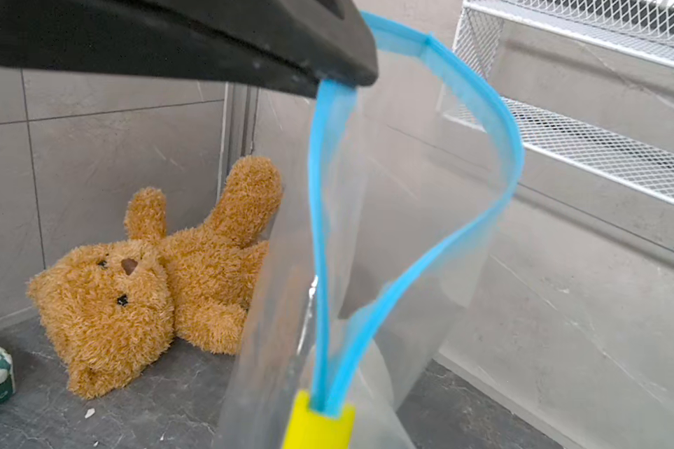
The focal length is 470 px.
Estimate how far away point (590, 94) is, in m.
0.448
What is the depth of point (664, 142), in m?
0.424
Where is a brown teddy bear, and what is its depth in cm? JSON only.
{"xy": [131, 294], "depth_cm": 43.6}
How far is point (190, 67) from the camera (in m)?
0.078
